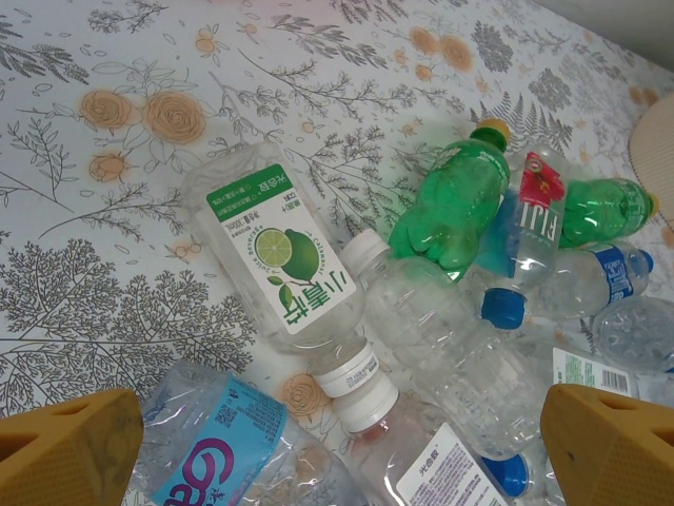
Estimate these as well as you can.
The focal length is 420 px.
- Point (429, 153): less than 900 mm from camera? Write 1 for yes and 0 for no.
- 1
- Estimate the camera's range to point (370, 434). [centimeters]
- 25.4 cm
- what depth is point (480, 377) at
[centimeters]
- 24.7 cm
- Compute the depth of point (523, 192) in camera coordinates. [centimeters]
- 33.1 cm
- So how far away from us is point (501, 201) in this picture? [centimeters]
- 31.9 cm
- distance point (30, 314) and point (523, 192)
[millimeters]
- 344 mm
